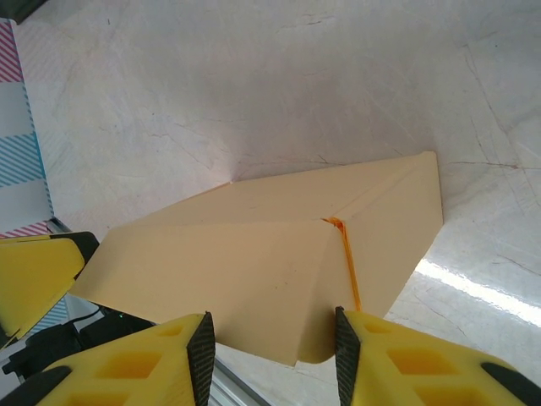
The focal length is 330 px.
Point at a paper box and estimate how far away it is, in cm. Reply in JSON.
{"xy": [247, 251], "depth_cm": 10.7}
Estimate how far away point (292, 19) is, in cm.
19.5
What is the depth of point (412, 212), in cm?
14.0
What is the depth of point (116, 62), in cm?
32.8
